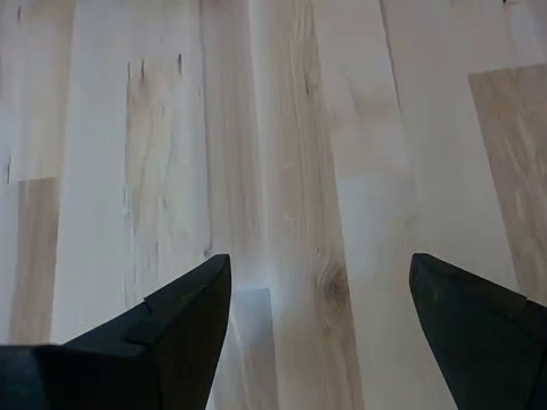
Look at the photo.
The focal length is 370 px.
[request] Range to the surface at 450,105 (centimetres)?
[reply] About 22 centimeters.
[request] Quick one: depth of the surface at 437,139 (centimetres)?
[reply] About 21 centimeters.
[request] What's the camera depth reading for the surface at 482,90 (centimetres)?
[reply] About 22 centimeters.
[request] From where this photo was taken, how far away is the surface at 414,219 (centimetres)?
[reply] About 21 centimeters.
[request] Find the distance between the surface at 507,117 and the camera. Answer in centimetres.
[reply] About 21 centimeters.
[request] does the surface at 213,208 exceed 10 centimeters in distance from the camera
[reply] Yes.
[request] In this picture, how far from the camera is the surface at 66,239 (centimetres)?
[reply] About 23 centimeters.
